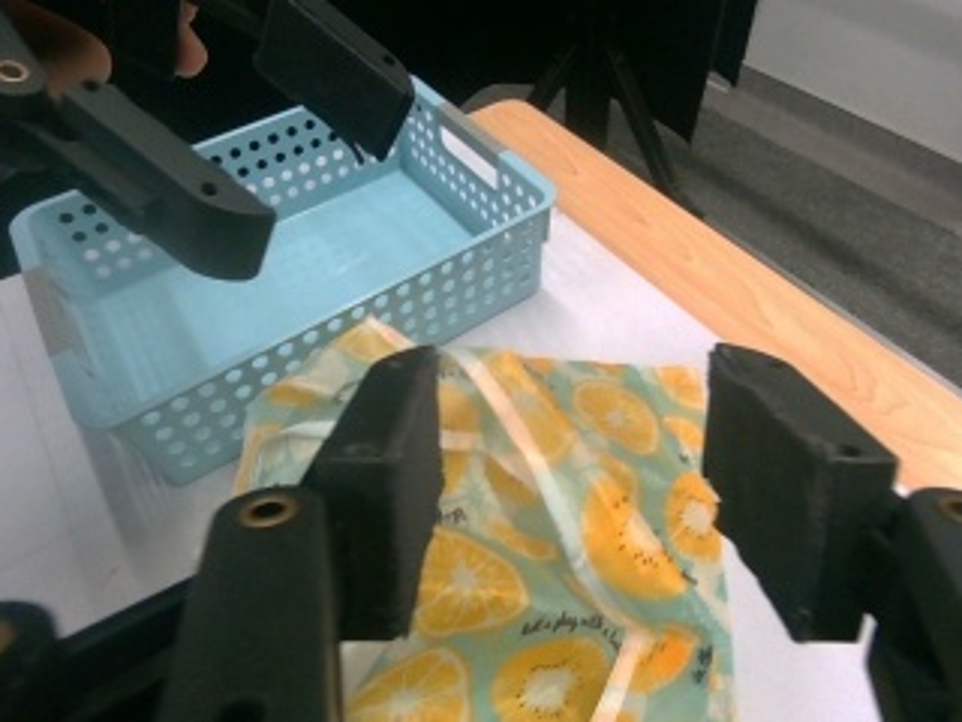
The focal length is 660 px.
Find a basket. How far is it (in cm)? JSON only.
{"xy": [407, 239], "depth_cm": 50.8}
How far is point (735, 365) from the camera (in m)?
0.10
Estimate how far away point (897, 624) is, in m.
0.07
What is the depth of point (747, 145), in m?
1.65
